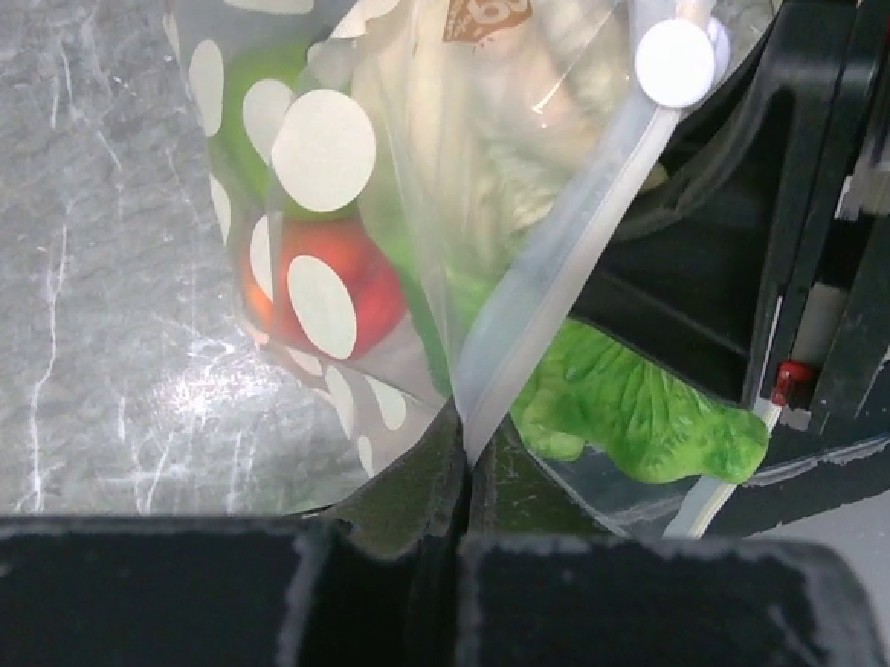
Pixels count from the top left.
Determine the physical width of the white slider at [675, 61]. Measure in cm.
1.5 cm
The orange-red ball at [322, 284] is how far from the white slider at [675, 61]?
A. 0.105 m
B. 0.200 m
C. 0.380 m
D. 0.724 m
A. 0.105 m
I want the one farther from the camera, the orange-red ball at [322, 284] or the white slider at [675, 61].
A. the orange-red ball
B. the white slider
A. the orange-red ball
